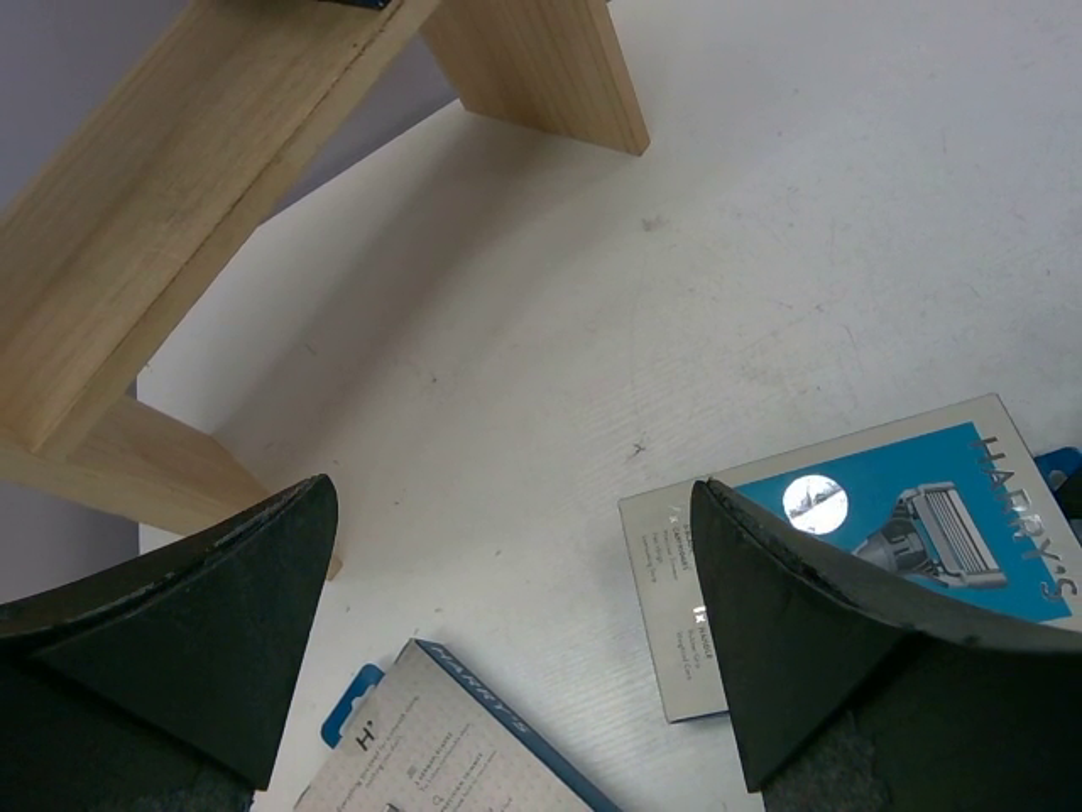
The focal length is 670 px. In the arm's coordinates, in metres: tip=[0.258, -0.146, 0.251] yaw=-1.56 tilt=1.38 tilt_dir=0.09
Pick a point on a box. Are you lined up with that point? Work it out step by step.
Box: pixel (937, 494)
Where the gripper would land if it went straight down: (687, 632)
Gap right in the picture ≈ 0.117 m
Gap up in the picture ≈ 0.051 m
Picture right, in the arm's axes = (cos(yaw), sin(yaw)) = (cos(-1.56), sin(-1.56)) = (0.011, -1.000)
Picture up, in the arm's axes = (-sin(yaw), cos(yaw)) = (1.000, 0.011)
Move = gap right × picture right + gap up × picture up = 0.117 × (0.011, -1.000) + 0.051 × (1.000, 0.011) = (0.052, -0.116) m
Target = tip + move = (0.258, -0.146) + (0.052, -0.116) = (0.310, -0.262) m
Length of the move = √(0.052² + (-0.116)²) = 0.127 m
Lined up (within 0.02 m)? 0.127 ≥ 0.02, so no
